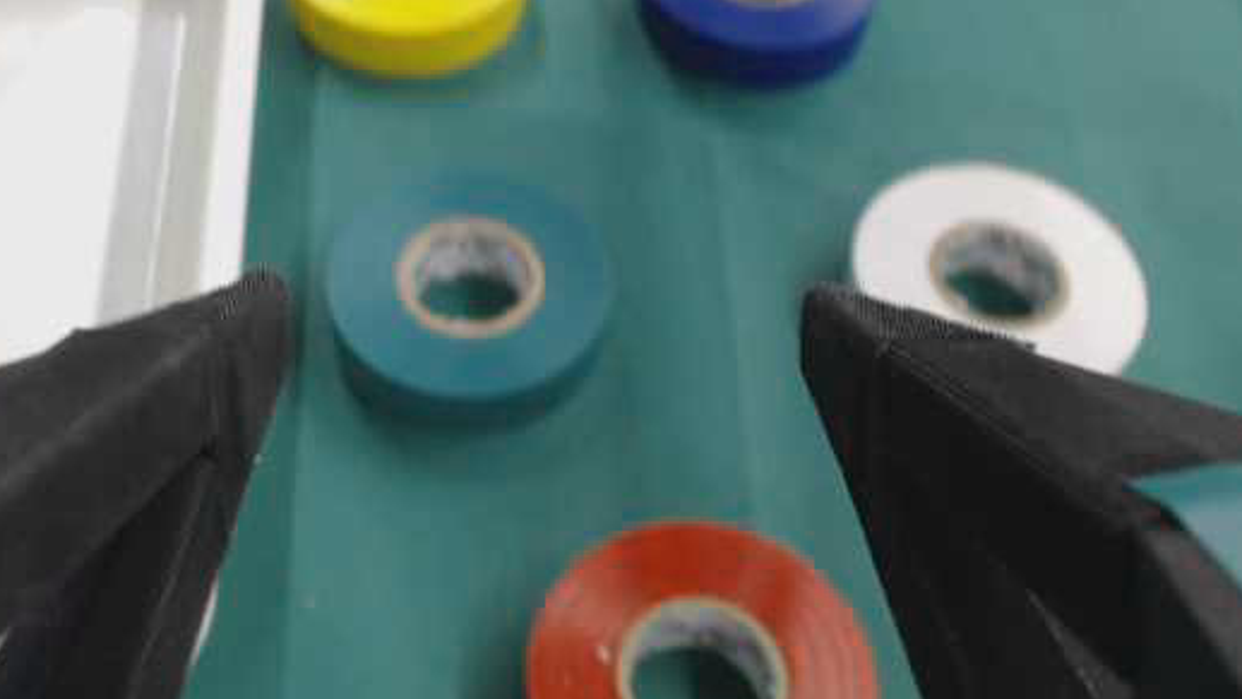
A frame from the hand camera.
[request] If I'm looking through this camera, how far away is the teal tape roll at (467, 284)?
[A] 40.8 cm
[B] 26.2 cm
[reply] A
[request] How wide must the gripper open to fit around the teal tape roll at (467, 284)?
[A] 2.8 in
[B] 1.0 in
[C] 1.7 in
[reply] A
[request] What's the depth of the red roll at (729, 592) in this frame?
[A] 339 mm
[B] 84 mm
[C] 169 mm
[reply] A
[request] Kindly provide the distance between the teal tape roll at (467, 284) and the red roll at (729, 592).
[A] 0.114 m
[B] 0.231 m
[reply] A
